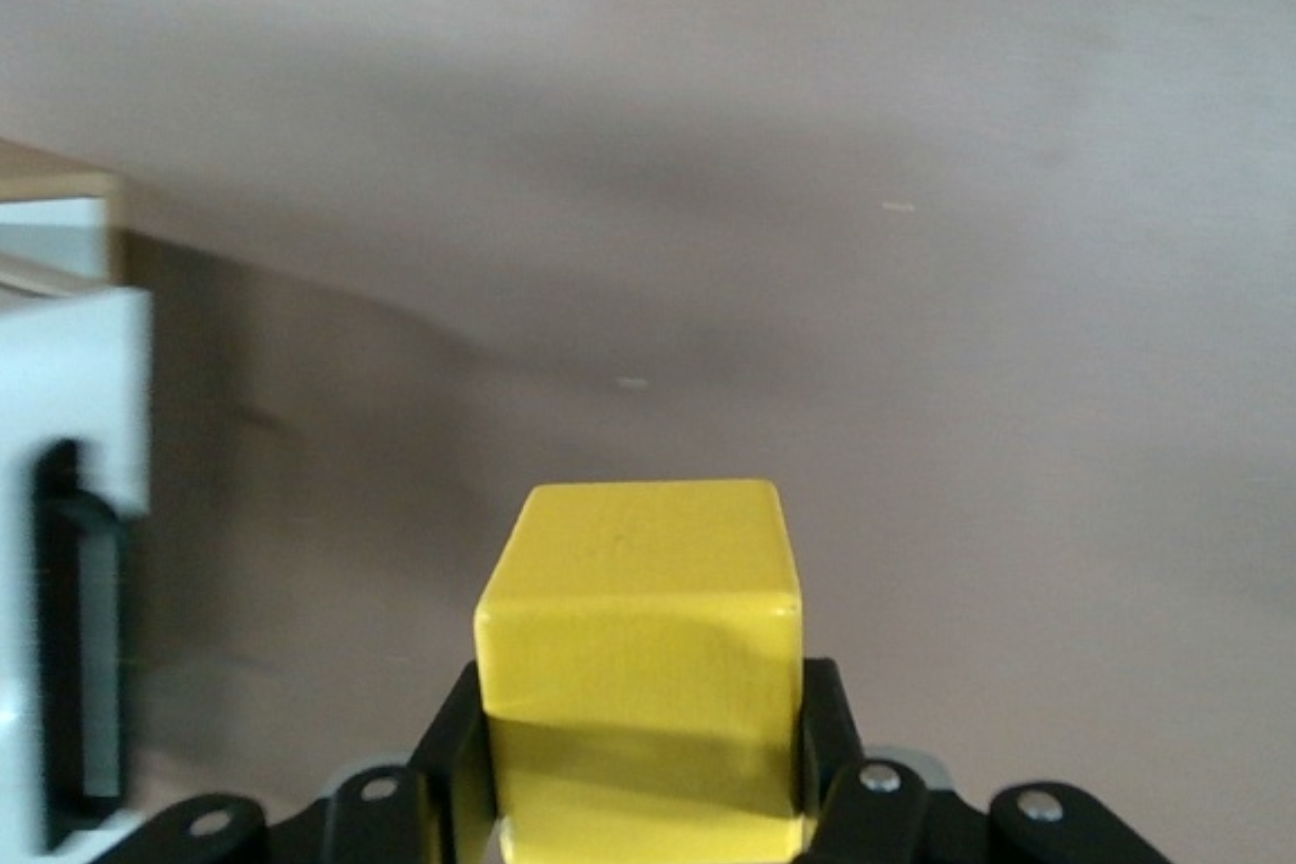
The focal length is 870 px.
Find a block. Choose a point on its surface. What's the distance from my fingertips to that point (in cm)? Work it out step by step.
Where the fingertips would meet: pixel (651, 698), depth ≈ 16.4 cm
Block: pixel (641, 609), depth ≈ 13.2 cm
Forward = object depth − fingertip depth = 13.2 − 16.4 = -3.2 cm
Right of the fingertips ≈ 0.1 cm
Down from the fingertips ≈ -2.5 cm
Total distance = √(forward² + right² + down²) = √((-3.2)² + 0.1² + (-2.5)²) = 4.1 cm
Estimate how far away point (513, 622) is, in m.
0.133
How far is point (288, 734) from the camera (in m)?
0.554
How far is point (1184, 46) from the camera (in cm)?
33.5
